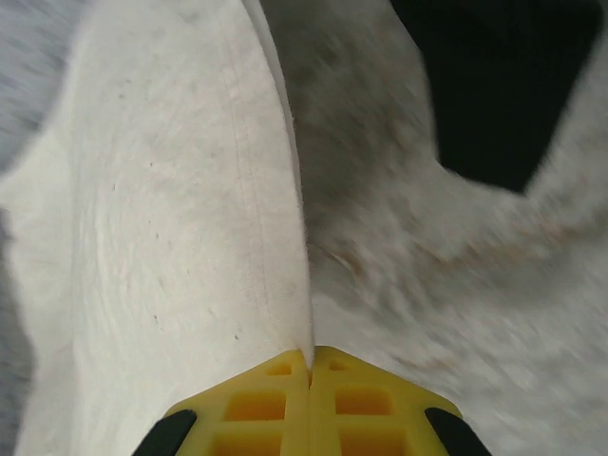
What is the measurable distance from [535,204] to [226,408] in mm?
192

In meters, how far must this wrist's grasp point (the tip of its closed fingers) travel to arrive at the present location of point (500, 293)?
0.154

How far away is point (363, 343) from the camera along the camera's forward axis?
0.834 feet

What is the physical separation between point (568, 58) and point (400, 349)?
18.4 cm

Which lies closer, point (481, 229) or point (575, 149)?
point (575, 149)

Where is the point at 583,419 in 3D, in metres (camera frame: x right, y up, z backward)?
(0.138, -0.095, -0.183)

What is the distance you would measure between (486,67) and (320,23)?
0.439ft

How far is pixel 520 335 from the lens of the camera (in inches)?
7.83

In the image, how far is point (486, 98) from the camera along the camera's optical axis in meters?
0.199

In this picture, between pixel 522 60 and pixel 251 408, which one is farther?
pixel 522 60

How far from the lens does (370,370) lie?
7.8 cm

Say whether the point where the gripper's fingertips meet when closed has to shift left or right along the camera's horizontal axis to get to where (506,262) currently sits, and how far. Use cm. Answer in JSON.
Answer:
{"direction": "right", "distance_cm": 11.0}

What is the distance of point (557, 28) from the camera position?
0.566ft

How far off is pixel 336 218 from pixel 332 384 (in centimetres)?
19.8

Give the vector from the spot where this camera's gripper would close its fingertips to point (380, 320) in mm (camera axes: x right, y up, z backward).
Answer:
(49, -26, -153)

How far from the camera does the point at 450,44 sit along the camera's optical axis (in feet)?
0.699

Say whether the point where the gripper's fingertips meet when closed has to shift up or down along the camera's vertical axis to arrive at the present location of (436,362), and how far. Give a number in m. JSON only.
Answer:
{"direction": "down", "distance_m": 0.046}

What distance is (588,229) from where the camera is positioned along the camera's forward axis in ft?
0.595

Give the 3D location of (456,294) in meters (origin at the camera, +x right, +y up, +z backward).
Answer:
(0.089, -0.039, -0.218)

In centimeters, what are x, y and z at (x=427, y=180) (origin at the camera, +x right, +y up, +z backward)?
(7.5, 2.9, -22.9)

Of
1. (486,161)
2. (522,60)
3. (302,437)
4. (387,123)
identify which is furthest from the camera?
(387,123)

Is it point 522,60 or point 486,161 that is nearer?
point 522,60

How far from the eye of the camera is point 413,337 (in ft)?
0.766

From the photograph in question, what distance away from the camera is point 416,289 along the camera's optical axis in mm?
232

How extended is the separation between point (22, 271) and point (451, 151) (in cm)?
47.0

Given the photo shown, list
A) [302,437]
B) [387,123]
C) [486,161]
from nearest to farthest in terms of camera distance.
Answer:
[302,437] < [486,161] < [387,123]

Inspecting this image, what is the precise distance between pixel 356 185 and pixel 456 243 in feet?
0.252
